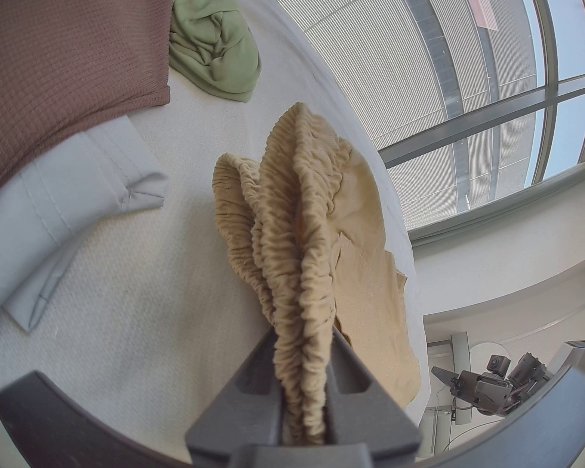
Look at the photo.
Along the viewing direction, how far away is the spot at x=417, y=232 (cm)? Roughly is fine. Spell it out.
one hundred seventy-eight centimetres
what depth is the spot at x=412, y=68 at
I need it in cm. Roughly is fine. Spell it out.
seventy-seven centimetres
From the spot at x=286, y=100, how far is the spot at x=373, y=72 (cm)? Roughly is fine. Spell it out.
one hundred ten centimetres
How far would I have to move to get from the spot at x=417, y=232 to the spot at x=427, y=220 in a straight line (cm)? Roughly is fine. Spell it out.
seventeen centimetres
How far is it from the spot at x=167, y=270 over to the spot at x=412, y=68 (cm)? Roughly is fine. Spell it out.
one hundred forty-one centimetres
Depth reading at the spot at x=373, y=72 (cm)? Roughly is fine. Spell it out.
eighty-four centimetres
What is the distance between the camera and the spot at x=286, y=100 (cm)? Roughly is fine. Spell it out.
twenty-one centimetres
